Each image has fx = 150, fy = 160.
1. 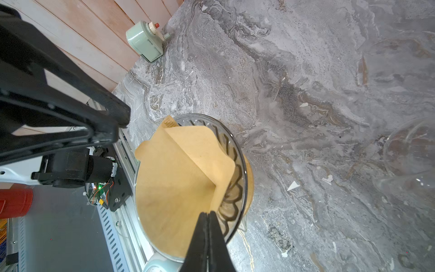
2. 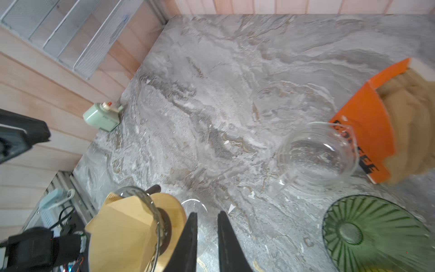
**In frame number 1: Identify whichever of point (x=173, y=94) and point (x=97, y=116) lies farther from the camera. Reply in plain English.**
Point (x=173, y=94) is more distant.

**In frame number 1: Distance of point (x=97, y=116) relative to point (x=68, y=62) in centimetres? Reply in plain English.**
Around 4.2 cm, point to point.

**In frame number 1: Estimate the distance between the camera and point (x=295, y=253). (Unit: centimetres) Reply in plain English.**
Roughly 22.1 cm.

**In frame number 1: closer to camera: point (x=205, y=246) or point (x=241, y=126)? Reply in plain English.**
That's point (x=205, y=246).

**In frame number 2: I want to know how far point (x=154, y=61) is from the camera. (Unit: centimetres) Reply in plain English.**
58.6 cm.

